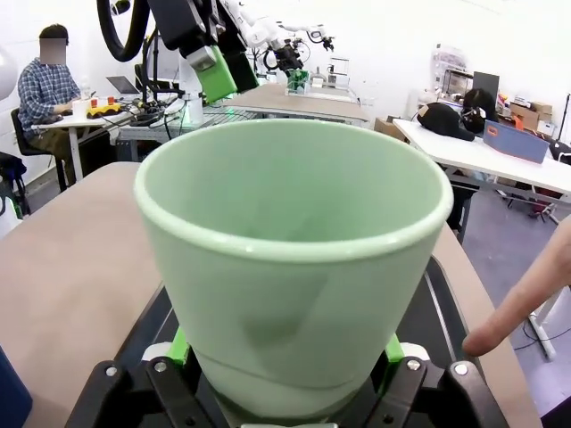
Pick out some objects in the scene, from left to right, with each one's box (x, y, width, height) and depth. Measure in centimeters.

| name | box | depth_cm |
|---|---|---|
| black chair | [11, 109, 56, 83] | 171.9 |
| white cup | [72, 100, 18, 19] | 142.2 |
| yellow toy | [87, 99, 34, 20] | 142.9 |
| laptop | [106, 76, 35, 19] | 215.4 |
| cardboard box | [374, 118, 32, 24] | 398.9 |
| black cap | [418, 103, 57, 38] | 111.8 |
| blue plastic bin | [483, 121, 66, 43] | 102.7 |
| cardboard box | [510, 103, 29, 28] | 302.0 |
| cardboard box | [531, 102, 21, 13] | 310.9 |

